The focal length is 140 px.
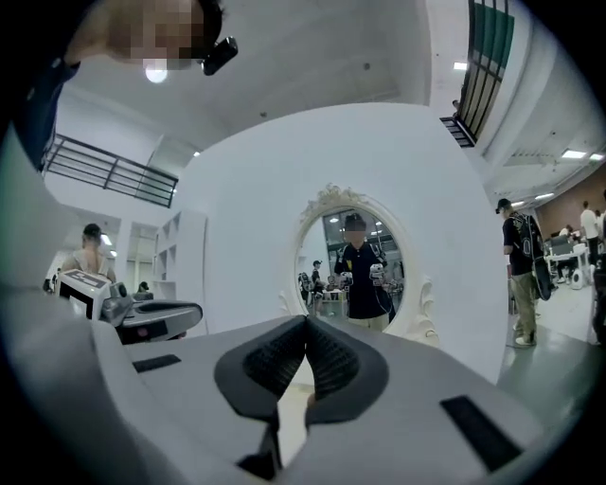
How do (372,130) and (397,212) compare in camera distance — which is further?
(372,130)

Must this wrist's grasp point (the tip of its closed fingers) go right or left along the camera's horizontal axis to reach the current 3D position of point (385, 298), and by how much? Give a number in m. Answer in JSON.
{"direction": "right", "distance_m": 0.320}

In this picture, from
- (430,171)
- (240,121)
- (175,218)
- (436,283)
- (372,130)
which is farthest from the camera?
(240,121)

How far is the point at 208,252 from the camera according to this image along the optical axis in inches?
43.55

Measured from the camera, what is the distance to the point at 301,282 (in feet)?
2.216

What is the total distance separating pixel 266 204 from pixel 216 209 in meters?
0.652

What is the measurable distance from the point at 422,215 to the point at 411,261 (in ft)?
0.631

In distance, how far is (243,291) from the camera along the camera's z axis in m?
0.824

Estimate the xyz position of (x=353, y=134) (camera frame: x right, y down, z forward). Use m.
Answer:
(0.262, -0.595, 0.648)

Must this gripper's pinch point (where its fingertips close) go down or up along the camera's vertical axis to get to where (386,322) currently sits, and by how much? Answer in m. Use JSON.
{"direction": "down", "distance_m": 0.252}

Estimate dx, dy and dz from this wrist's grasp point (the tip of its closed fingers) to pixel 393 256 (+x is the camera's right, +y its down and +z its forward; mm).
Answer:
(348, -6, 397)

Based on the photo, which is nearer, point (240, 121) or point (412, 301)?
point (412, 301)

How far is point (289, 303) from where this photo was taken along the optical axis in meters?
0.622

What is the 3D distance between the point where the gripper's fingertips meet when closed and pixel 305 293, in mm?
583

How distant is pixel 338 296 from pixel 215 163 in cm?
187.9

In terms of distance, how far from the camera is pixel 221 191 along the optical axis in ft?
3.827

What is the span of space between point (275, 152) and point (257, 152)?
0.736 feet

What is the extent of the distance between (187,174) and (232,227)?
2.297 meters

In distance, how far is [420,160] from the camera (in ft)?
1.578

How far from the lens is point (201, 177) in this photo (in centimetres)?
155.3

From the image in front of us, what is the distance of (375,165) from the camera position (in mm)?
571

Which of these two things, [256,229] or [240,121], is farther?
[240,121]

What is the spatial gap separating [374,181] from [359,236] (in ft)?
0.833

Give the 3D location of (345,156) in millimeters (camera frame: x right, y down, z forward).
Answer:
(201, -444, 648)

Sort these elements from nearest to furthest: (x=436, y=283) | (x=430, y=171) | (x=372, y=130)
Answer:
1. (x=436, y=283)
2. (x=430, y=171)
3. (x=372, y=130)

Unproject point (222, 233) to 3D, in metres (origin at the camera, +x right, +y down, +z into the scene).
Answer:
(-0.644, -0.083, 1.024)

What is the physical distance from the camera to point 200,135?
3393mm
